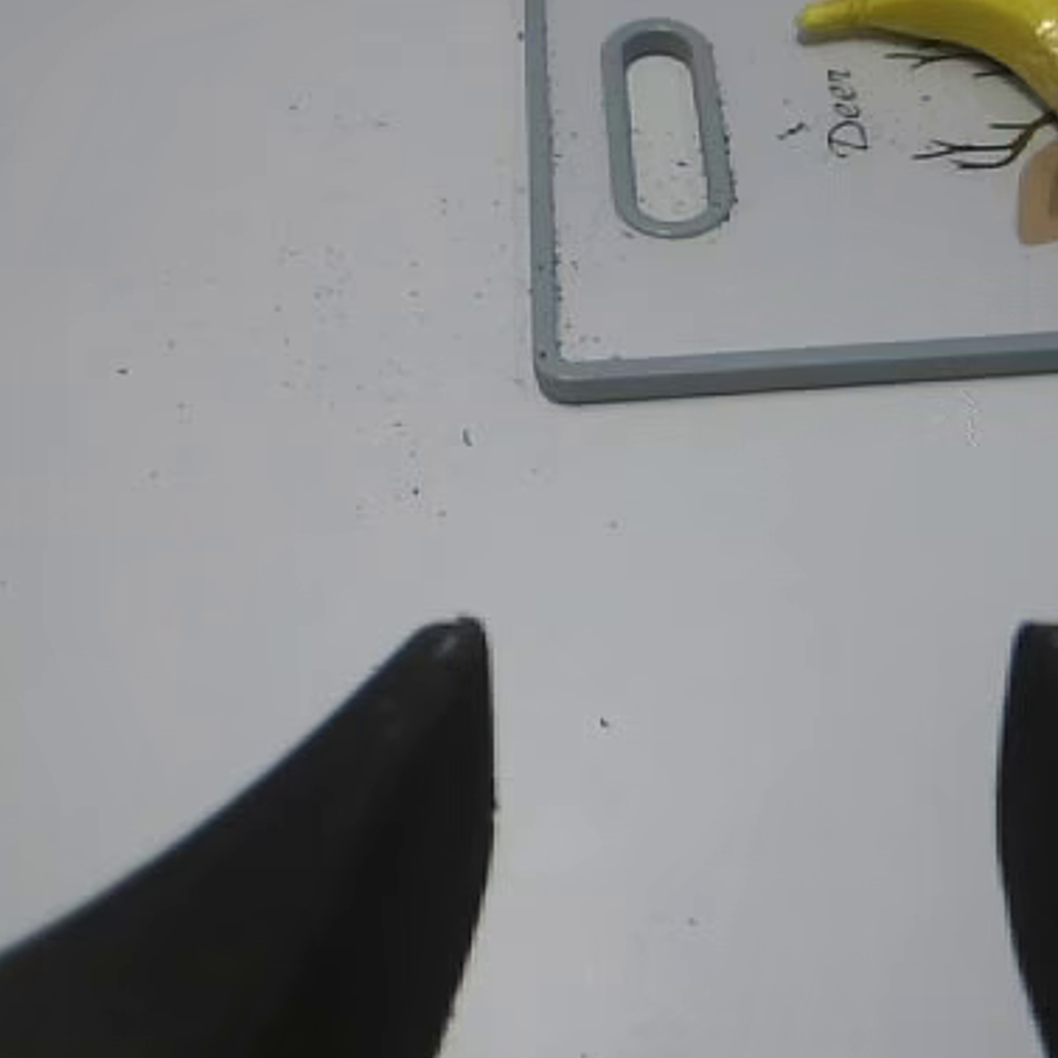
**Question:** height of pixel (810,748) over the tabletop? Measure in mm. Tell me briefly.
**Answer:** Its height is 0mm.

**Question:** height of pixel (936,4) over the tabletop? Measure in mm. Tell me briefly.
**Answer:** It's 26mm up.

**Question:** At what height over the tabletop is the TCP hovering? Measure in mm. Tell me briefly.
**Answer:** The tips are 219mm up.

